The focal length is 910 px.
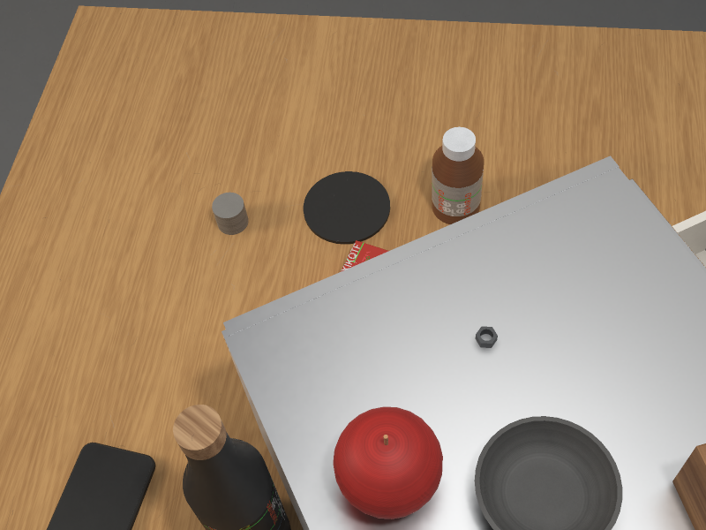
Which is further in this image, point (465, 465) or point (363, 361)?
point (363, 361)

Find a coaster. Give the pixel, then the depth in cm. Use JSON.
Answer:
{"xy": [347, 208], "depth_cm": 92.7}

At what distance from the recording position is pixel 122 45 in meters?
1.081

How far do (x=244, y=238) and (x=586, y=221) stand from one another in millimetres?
375

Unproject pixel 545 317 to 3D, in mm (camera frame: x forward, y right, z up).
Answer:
(631, 133, -36)

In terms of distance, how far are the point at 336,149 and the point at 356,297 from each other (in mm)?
356

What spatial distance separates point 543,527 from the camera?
1.803 feet

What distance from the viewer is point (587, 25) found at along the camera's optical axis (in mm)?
1913

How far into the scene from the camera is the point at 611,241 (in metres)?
0.660

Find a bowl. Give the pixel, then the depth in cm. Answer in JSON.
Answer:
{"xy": [547, 478], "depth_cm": 56.6}

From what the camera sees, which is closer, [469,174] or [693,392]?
[693,392]

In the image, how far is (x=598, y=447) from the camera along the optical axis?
1.825ft

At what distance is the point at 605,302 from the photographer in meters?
0.634

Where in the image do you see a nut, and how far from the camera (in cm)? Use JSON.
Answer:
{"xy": [486, 331], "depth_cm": 62.4}

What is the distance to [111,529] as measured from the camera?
2.492ft

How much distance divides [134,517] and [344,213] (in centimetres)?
35.3

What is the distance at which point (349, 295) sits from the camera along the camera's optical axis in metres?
0.650

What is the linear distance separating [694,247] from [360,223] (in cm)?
31.7

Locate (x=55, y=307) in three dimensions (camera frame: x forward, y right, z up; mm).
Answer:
(890, -290, -42)

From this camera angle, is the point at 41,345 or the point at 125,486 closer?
the point at 125,486

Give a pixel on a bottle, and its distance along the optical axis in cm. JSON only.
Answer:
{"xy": [456, 177], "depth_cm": 85.0}
